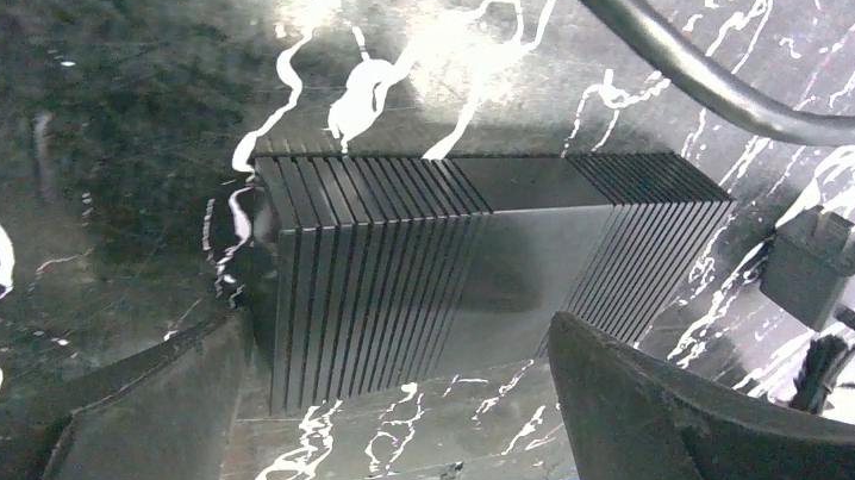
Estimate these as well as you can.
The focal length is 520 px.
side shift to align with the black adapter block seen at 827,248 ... right by 187 mm
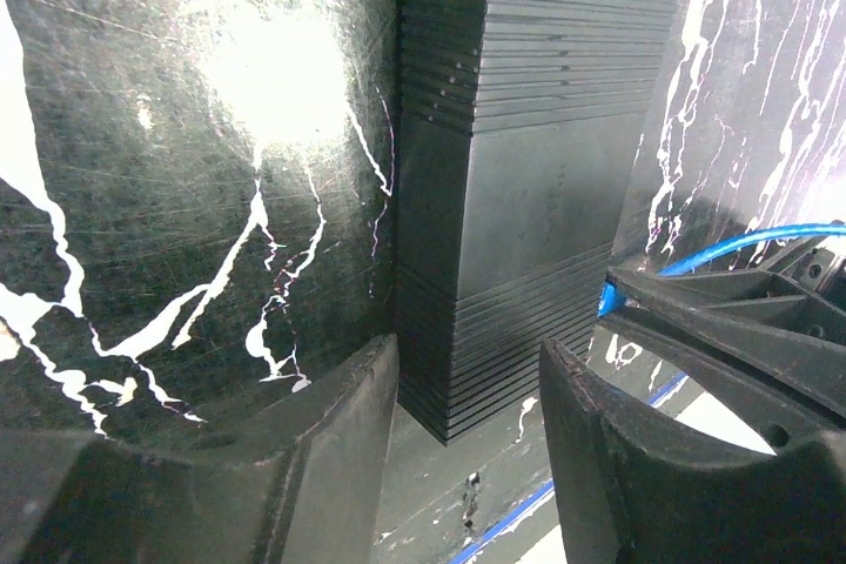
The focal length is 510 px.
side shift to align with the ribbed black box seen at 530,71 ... right by 14 mm
